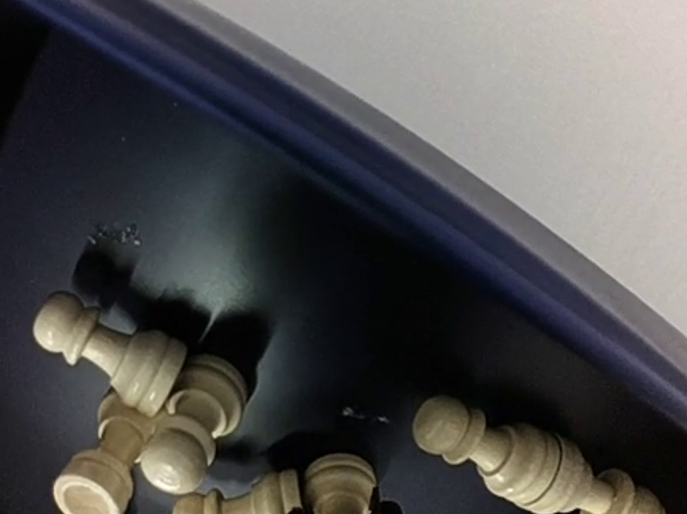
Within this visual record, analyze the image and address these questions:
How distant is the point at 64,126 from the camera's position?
9.0cm

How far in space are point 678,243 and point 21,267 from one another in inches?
5.22

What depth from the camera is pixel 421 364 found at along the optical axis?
10.2 cm

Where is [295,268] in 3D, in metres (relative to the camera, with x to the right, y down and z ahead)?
(-0.008, 0.002, 0.097)

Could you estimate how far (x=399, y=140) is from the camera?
0.09 metres

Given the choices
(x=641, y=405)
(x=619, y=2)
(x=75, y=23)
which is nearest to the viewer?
(x=75, y=23)

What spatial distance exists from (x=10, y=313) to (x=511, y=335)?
0.340 ft

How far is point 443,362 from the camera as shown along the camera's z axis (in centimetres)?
10.2

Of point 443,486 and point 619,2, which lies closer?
point 619,2

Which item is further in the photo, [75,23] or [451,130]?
[451,130]

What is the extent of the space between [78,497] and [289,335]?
4.9 centimetres

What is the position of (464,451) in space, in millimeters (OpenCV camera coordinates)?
(21, 34, 90)

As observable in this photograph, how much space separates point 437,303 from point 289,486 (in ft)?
0.15

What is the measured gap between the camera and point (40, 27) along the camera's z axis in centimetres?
8.3

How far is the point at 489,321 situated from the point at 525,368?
1.3 cm

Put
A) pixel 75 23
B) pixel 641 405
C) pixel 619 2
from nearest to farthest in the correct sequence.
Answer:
pixel 75 23 → pixel 619 2 → pixel 641 405

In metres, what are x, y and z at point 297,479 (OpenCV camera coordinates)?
(-0.010, 0.048, 0.111)

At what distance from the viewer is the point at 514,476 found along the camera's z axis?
92 mm

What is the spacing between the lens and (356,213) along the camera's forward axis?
3.67 inches

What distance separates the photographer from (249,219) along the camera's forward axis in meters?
0.09

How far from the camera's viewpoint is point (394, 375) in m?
0.10

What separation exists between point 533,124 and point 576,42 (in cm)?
1.7

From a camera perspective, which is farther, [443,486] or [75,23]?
[443,486]
